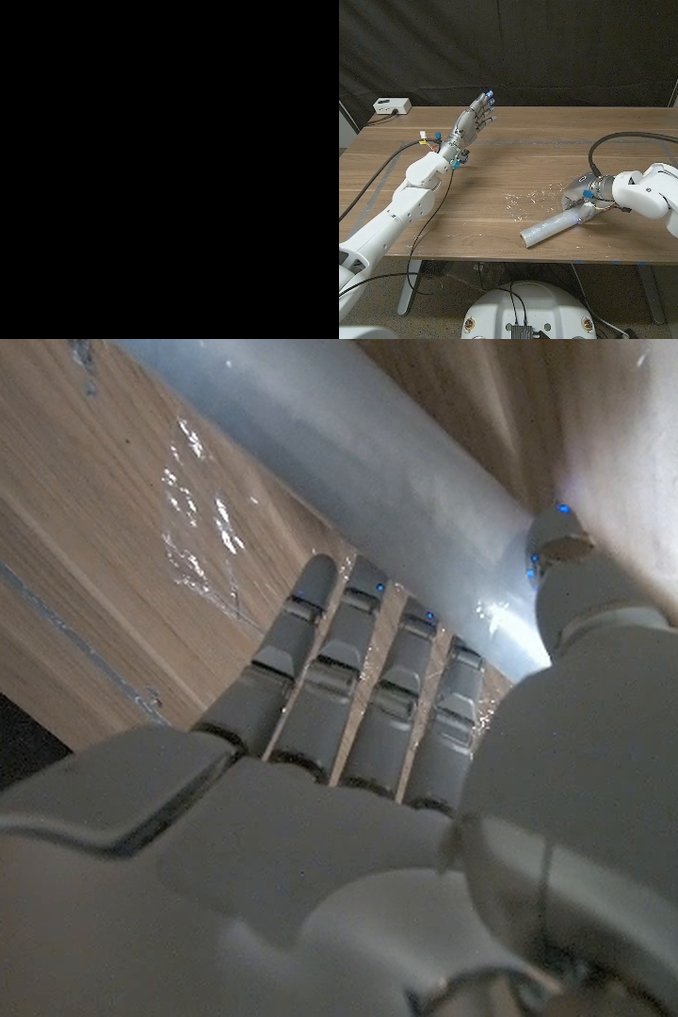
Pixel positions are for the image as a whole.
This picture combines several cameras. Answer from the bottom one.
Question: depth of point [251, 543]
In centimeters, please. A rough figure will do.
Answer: Around 22 cm.

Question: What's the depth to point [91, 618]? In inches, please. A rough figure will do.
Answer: 13 in from the camera.

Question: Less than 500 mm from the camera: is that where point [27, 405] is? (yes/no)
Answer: Yes.

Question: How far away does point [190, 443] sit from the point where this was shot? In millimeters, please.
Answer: 198 mm, roughly.

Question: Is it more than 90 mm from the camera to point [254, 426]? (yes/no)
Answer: Yes.

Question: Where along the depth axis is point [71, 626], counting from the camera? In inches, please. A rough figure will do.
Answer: I'd say 14 in.

